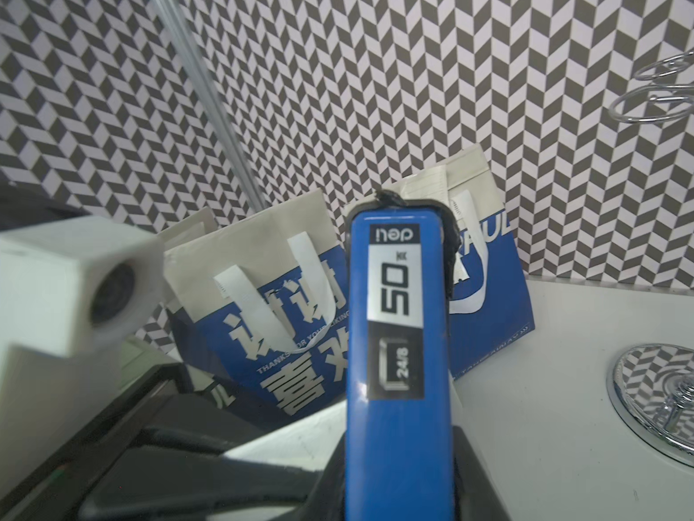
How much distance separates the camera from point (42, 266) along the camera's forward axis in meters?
0.079

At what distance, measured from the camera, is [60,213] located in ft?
0.308

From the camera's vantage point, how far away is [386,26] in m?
0.460

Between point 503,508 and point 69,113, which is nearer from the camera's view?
point 503,508

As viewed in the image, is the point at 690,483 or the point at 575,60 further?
the point at 575,60

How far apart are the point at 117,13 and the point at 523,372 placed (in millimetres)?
867

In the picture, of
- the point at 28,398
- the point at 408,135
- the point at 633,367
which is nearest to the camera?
the point at 28,398

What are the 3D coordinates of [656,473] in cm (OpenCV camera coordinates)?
(32.3, 20.8, 26.7)

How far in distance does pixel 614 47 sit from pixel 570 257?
28.7cm

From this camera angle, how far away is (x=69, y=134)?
0.548 metres

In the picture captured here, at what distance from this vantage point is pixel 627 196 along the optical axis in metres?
0.400

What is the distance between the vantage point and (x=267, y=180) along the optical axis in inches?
30.74

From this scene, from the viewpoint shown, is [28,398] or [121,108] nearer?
[28,398]

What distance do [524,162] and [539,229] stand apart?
11.5 cm

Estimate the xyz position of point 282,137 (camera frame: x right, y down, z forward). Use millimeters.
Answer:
(-135, -251, 682)

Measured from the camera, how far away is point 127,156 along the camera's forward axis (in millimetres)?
612

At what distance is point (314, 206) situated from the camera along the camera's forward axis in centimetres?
37.1

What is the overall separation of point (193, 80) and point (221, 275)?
0.546 m

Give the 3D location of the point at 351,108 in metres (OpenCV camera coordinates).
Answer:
(0.014, -0.259, 0.558)

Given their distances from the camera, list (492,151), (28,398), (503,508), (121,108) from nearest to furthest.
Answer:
(503,508) → (28,398) → (492,151) → (121,108)

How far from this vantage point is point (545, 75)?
0.387 m

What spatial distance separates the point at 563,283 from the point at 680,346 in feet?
0.592

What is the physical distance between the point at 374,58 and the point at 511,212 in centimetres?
33.4
